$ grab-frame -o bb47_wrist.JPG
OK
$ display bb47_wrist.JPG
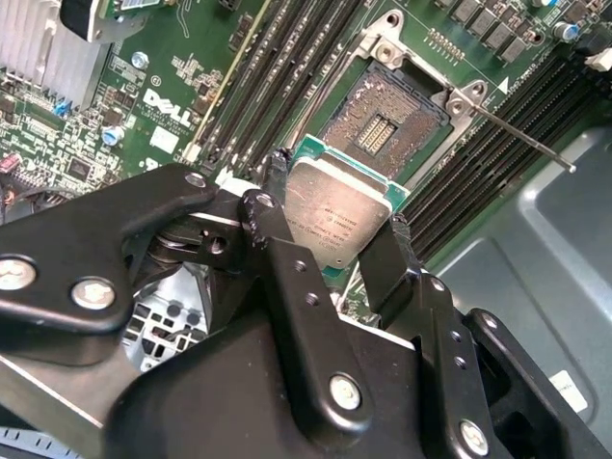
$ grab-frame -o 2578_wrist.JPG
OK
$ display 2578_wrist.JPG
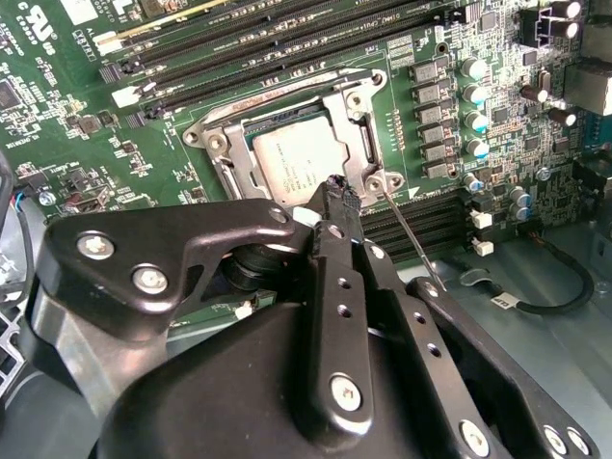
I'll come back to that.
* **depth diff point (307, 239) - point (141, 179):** -8 cm
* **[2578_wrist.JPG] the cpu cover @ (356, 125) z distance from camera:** 19 cm
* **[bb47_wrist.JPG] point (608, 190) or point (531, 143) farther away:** Point (608, 190)
